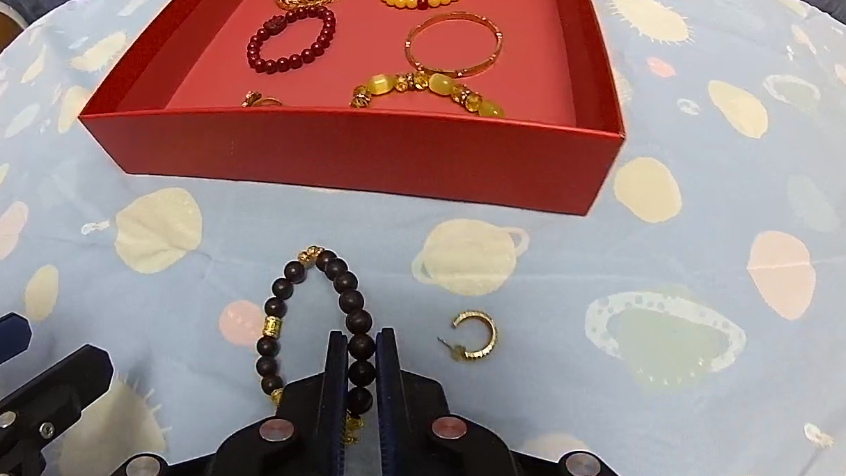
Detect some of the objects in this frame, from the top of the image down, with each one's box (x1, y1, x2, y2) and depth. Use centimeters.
- dark red bead bracelet: [247, 6, 336, 74]; 25.2 cm
- yellow bead bracelet: [350, 70, 504, 118]; 19.7 cm

